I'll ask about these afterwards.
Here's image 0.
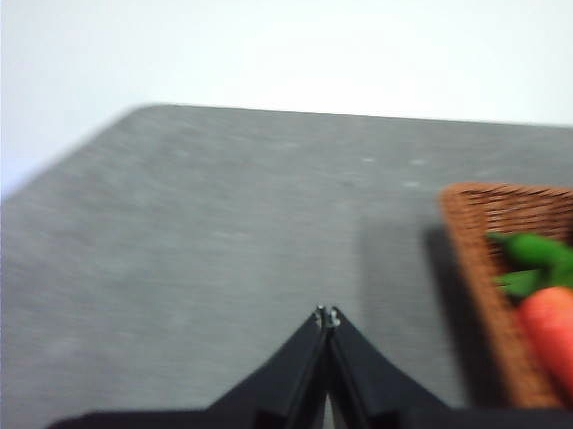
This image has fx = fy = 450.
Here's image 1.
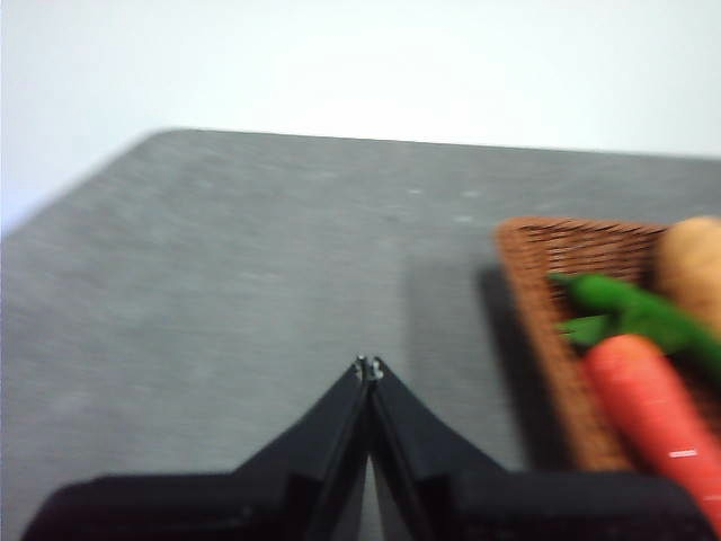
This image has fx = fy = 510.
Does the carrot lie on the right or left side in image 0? Right
